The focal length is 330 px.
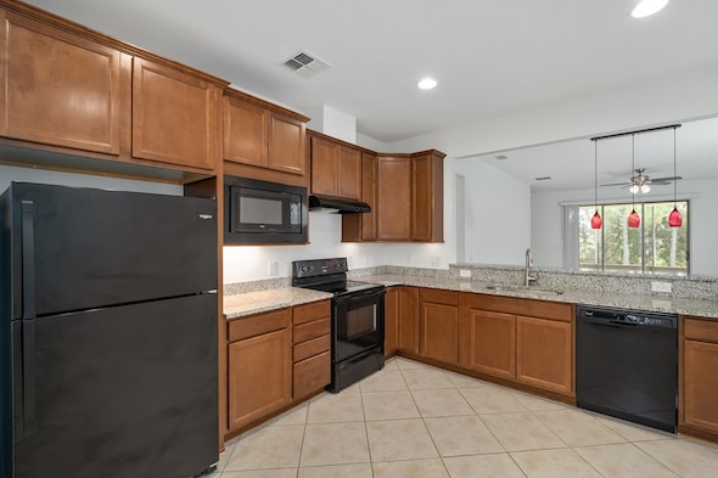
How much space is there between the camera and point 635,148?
4.79 m

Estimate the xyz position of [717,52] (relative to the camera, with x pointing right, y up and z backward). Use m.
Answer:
(2.65, 1.37, -2.37)

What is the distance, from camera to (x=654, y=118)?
2796 millimetres

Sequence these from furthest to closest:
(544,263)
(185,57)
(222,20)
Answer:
(544,263) → (185,57) → (222,20)

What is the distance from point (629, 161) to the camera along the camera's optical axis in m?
5.41

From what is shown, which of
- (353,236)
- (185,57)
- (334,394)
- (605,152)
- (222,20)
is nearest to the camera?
(222,20)

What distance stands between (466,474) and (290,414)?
56.3 inches

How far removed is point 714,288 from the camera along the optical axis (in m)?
2.55

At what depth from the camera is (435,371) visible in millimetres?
3536

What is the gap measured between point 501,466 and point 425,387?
116 cm

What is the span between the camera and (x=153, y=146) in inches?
77.3

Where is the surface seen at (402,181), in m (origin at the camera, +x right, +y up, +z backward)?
(0.54, 0.70, -4.09)

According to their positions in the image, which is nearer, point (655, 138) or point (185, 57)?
point (185, 57)

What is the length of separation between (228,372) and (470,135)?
3.51 meters

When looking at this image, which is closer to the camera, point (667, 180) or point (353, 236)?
point (353, 236)

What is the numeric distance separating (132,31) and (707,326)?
14.2ft

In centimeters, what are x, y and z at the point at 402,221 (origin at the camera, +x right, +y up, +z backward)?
(55, 21, -409)

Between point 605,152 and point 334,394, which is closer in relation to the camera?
point 334,394

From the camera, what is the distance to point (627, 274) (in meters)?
2.92

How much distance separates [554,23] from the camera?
2.10 meters

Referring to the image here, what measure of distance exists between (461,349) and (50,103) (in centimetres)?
355

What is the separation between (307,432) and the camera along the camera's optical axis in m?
2.45

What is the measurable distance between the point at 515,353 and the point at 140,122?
3.36 metres
